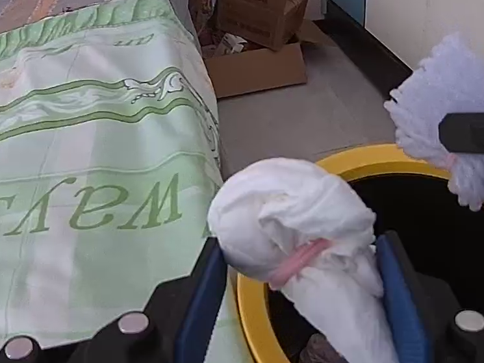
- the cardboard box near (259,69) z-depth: 1416 mm.
